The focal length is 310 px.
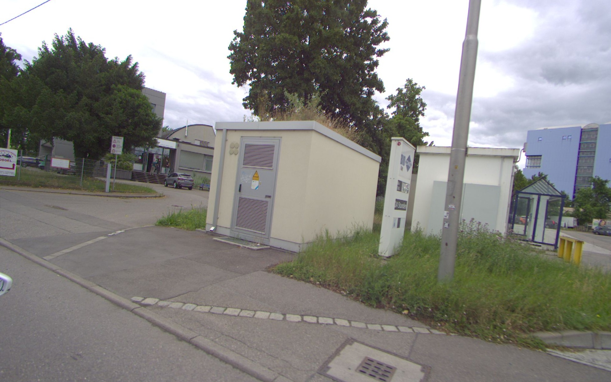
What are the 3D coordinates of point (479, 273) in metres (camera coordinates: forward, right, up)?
(5.02, 2.76, -1.13)

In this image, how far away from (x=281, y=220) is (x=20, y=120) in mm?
17668

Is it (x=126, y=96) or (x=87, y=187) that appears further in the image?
(x=126, y=96)

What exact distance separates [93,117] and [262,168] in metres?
16.9

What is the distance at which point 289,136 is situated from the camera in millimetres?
7185

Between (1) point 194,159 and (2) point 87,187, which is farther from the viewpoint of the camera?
(1) point 194,159

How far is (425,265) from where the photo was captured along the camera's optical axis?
492 centimetres

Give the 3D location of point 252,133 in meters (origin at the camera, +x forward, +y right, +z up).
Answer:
(7.73, -1.34, 1.55)

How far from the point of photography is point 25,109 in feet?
57.0

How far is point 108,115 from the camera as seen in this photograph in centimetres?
1958

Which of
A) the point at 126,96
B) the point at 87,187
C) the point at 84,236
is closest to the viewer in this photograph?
the point at 84,236

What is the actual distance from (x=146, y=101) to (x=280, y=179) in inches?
682

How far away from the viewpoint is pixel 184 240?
7.14 meters

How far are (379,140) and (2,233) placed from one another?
50.3 ft

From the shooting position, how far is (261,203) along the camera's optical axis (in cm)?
752

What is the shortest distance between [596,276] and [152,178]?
129 feet

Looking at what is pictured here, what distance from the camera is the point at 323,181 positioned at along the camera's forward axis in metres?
7.46

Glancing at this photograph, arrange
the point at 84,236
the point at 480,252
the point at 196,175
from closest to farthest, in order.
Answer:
the point at 480,252 → the point at 84,236 → the point at 196,175

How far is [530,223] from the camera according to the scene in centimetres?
1704

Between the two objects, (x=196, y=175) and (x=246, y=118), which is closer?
(x=246, y=118)

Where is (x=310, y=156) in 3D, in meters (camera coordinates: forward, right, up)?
(6.90, 0.08, 0.91)

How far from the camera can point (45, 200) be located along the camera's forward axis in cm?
1256

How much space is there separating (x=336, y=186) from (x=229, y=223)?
9.50ft
